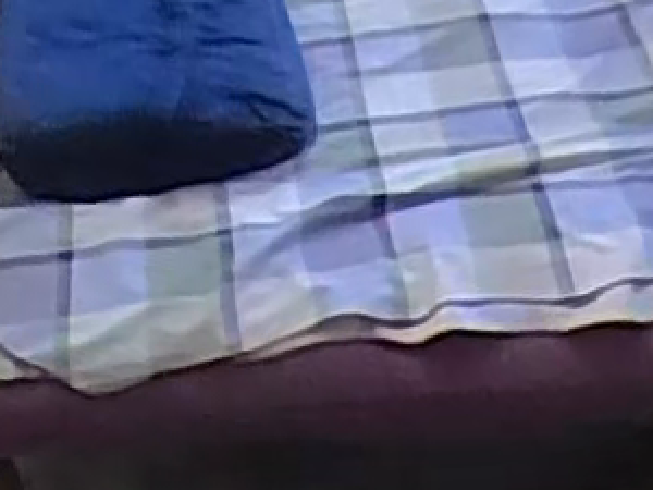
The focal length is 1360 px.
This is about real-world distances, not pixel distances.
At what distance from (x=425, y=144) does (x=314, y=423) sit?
1.084ft

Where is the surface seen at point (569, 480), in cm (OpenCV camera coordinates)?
(22.0, 21.5, 126.6)

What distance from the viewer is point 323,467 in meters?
1.265

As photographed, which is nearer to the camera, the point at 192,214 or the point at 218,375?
the point at 218,375

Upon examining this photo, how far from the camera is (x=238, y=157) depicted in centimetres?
134.3

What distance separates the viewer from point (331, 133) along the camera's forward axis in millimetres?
1399

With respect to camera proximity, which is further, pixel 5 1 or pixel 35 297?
pixel 5 1

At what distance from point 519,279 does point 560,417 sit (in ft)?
0.410

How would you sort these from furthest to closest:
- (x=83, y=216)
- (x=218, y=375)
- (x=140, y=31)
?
(x=140, y=31) → (x=83, y=216) → (x=218, y=375)

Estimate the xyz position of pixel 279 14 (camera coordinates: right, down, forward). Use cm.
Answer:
(-5.2, -25.6, 152.2)

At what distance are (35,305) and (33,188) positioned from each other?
15.5 centimetres

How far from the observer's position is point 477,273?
48.31 inches

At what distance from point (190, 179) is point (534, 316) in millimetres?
358

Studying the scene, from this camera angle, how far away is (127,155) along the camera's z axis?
4.322 feet

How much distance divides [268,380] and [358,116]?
0.355 meters

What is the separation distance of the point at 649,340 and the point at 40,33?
0.693 m

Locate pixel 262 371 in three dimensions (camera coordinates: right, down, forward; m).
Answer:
(-0.055, 0.109, 1.175)

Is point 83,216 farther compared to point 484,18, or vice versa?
point 484,18

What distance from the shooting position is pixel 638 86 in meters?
1.442

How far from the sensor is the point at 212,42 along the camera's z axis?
1.429m

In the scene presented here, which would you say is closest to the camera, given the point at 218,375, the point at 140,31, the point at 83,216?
the point at 218,375

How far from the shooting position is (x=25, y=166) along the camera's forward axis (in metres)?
1.313

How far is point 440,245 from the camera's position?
124.5 cm
